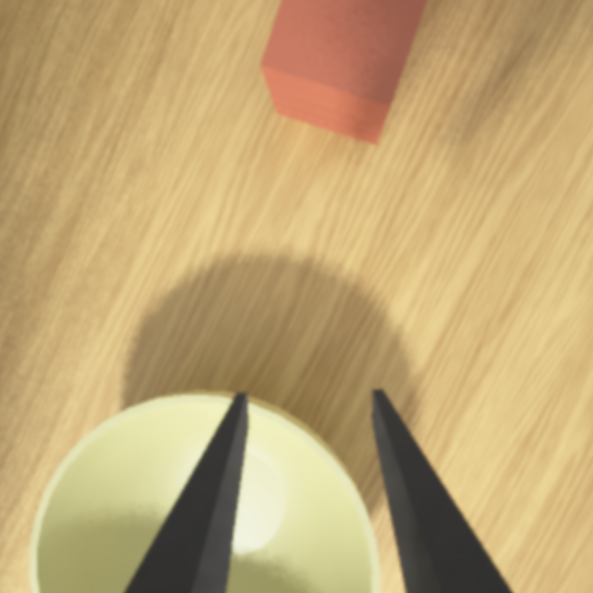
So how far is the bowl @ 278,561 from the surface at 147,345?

129 mm.

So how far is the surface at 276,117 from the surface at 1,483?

247 mm.

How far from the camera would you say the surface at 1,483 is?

259 mm.

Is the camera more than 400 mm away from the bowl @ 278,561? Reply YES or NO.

NO.

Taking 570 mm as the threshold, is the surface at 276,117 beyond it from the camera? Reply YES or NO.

NO.

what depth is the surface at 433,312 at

238 mm.

